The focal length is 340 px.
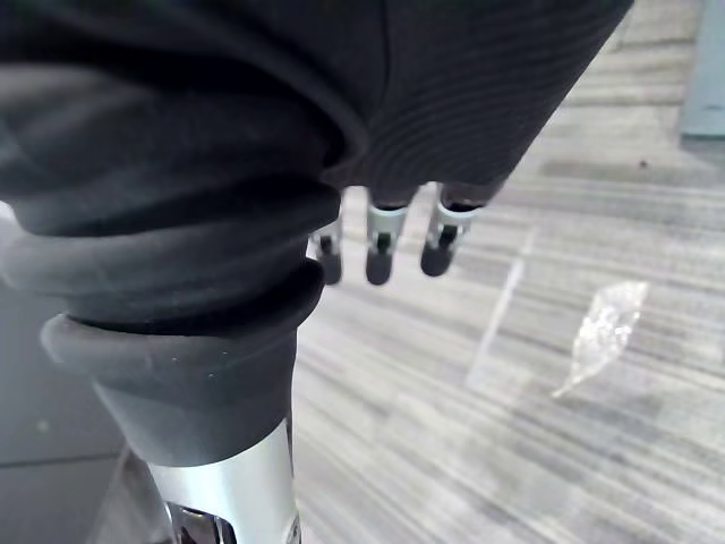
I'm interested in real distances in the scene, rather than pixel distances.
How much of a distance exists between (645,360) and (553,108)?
0.572m

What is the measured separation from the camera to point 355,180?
97 millimetres

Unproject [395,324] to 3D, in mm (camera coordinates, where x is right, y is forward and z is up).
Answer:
(95, 764, -86)

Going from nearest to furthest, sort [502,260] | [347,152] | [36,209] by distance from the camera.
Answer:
[36,209]
[347,152]
[502,260]

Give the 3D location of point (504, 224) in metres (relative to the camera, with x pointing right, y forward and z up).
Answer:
(0.276, 0.625, 0.112)

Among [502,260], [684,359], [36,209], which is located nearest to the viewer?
[36,209]

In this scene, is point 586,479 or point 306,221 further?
point 586,479

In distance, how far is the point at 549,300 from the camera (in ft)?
1.843

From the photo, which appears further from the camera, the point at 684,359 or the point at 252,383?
the point at 684,359

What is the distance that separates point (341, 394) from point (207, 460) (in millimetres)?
821

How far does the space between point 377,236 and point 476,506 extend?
2.086ft

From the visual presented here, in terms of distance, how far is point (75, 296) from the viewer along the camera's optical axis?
5.0 centimetres

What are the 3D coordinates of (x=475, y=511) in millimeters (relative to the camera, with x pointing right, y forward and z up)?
(214, 602, -396)

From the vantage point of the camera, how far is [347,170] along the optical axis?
0.079 meters

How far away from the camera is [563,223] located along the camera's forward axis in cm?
56.2

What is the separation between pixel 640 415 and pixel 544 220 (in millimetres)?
323

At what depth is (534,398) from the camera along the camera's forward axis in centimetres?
56.4

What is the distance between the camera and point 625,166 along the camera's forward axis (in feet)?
1.695

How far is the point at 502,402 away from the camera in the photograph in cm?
59.4

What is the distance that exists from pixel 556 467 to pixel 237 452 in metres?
0.634

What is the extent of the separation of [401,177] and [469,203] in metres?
0.068

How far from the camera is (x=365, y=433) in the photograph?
778 millimetres
